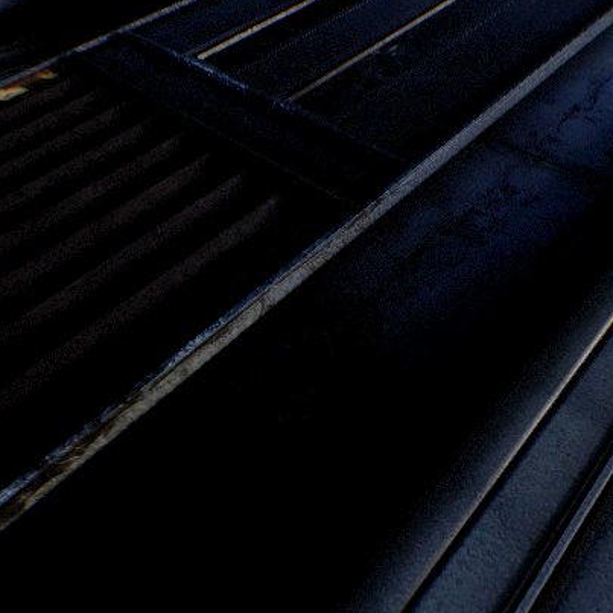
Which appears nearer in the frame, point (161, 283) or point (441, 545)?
point (441, 545)

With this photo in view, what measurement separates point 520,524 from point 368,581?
0.89 meters

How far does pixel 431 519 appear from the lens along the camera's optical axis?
8.48 ft

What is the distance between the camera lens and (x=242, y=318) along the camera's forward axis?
11.7 ft

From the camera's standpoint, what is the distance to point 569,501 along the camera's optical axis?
2499 mm

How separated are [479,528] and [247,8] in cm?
687

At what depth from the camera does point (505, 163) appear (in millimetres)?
4395

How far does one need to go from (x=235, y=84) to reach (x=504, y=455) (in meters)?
4.67

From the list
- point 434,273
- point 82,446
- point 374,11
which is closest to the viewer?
point 82,446

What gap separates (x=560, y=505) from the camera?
249 centimetres

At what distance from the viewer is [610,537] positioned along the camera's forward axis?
2343 millimetres

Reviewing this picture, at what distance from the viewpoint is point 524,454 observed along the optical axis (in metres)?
2.72

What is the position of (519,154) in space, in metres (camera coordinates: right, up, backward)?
(2.01, 1.42, -4.45)

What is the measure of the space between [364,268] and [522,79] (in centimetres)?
280

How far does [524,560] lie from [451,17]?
6.46 m

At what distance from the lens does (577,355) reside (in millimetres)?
3067

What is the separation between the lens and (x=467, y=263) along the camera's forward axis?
3.70 metres

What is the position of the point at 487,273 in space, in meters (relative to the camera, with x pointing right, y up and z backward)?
(1.40, 0.25, -3.61)

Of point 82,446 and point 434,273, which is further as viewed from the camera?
point 434,273

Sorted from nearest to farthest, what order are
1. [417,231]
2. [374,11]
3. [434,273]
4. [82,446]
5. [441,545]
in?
[441,545] < [82,446] < [434,273] < [417,231] < [374,11]

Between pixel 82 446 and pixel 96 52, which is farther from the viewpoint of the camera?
pixel 96 52

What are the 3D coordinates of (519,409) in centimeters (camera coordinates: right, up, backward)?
(136, -66, -290)

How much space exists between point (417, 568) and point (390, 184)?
9.60 ft
